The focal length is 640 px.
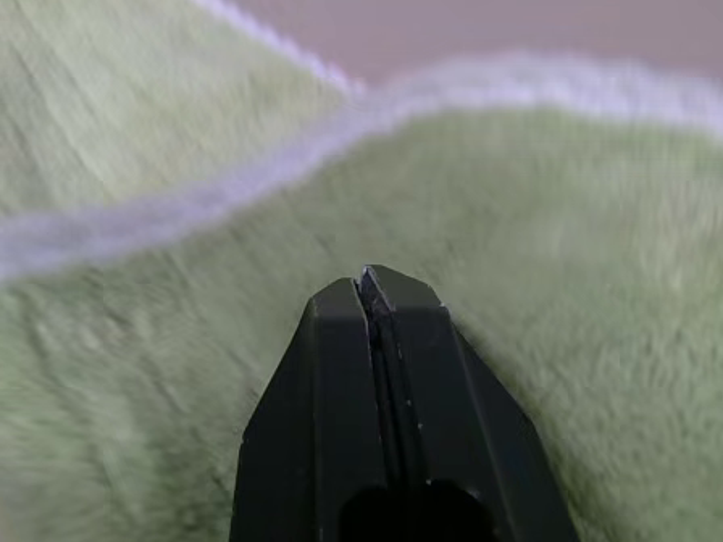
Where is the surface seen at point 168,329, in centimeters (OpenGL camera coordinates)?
(-2.9, -0.9, -9.3)

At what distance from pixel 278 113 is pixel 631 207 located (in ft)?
0.220

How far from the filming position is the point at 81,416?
0.276ft

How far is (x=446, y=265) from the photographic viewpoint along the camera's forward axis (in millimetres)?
98

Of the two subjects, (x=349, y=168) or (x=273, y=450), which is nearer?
(x=273, y=450)

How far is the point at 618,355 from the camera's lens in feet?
0.275

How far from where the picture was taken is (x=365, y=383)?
68mm

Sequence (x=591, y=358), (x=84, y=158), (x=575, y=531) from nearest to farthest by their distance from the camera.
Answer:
(x=575, y=531) < (x=591, y=358) < (x=84, y=158)

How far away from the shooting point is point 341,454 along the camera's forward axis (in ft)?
0.201

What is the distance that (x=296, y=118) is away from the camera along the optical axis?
0.409 ft

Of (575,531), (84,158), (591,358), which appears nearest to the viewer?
(575,531)

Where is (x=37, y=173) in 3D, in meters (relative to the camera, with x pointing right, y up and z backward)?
(-0.063, 0.019, -0.118)

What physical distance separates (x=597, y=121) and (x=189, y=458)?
0.084m

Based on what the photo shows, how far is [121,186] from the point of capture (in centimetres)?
11.4

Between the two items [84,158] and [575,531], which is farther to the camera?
[84,158]

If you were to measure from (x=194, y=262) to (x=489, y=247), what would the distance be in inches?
1.82

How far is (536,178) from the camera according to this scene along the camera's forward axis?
0.106m

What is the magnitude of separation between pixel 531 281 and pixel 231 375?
0.147 ft

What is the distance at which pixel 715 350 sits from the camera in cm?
8.4

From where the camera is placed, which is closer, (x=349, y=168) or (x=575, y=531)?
(x=575, y=531)

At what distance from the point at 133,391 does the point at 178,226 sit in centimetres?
3.0

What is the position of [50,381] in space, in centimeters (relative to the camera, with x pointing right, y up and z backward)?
(-4.4, -1.6, -8.7)
